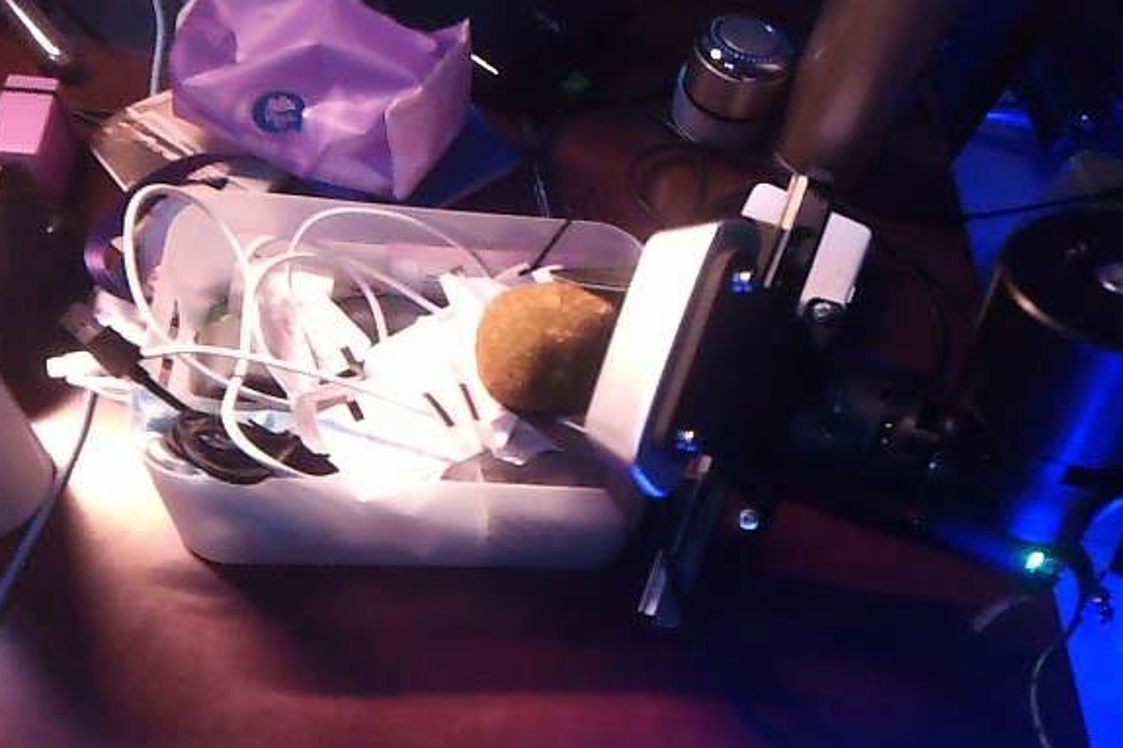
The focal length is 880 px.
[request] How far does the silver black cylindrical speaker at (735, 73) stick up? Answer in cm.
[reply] ~6.4 centimetres.
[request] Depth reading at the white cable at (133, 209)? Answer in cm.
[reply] ~38.1 centimetres.
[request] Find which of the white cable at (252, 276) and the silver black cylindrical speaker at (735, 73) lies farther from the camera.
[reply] The silver black cylindrical speaker.
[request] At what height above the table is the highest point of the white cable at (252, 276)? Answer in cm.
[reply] ~9.2 centimetres.
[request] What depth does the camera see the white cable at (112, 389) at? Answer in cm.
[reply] ~34.9 centimetres.
